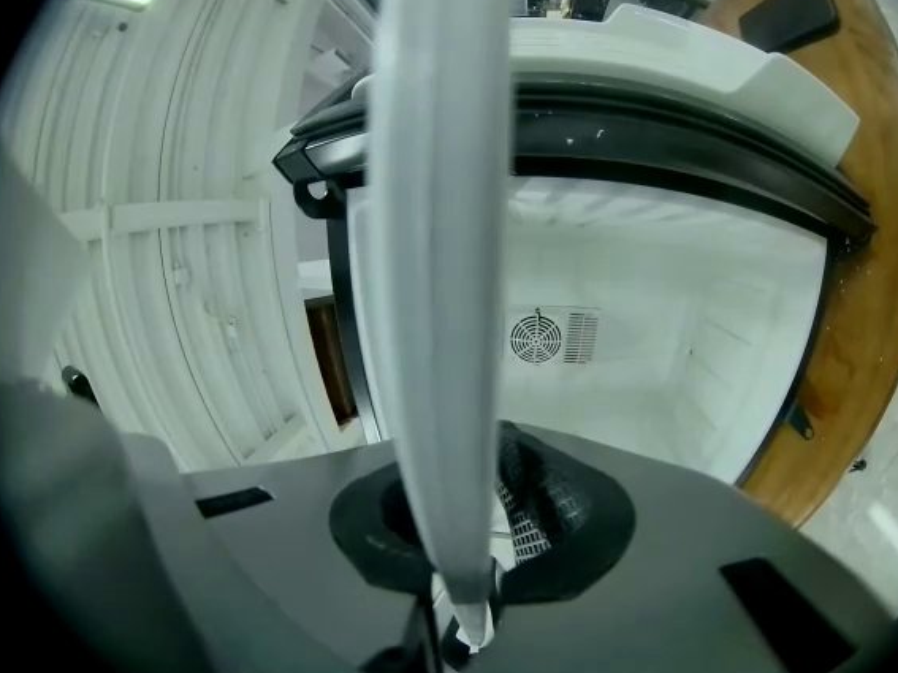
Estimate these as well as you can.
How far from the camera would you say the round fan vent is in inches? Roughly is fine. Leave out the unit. 14
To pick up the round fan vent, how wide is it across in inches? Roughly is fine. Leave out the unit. 3
